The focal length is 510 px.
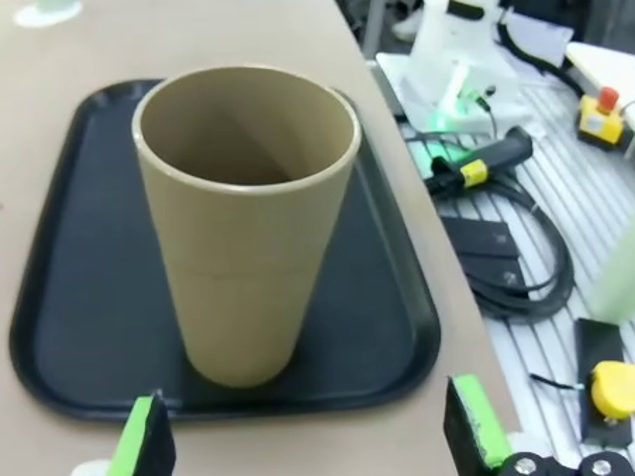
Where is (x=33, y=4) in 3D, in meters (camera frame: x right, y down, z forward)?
(-0.414, -0.344, 0.618)

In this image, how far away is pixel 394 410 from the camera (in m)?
0.28

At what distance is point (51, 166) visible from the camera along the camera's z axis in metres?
0.39

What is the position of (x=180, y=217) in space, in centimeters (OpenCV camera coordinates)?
(-4.6, -0.7, 17.0)

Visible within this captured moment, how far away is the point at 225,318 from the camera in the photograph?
0.22m

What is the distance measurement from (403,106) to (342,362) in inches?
22.37

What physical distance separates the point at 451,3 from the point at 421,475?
61.4 cm

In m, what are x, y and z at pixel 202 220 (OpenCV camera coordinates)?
(-0.038, -0.006, 0.167)

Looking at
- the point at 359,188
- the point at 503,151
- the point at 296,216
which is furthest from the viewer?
the point at 503,151

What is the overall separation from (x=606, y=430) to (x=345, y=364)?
0.32 meters

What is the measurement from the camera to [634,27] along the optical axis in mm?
3052

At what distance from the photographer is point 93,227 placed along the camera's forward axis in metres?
0.34

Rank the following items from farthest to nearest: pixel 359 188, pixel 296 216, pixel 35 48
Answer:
pixel 35 48 → pixel 359 188 → pixel 296 216

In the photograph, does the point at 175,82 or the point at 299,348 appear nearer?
the point at 175,82

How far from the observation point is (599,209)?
2.231 feet

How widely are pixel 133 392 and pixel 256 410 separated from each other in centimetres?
7.1

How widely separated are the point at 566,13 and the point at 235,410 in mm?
2298

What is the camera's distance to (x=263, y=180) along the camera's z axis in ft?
0.83

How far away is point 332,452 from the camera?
26.2cm

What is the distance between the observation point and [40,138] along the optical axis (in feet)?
1.34

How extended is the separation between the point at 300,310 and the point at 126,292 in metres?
0.14

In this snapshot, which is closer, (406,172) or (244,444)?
(244,444)

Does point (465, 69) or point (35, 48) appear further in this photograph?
point (465, 69)
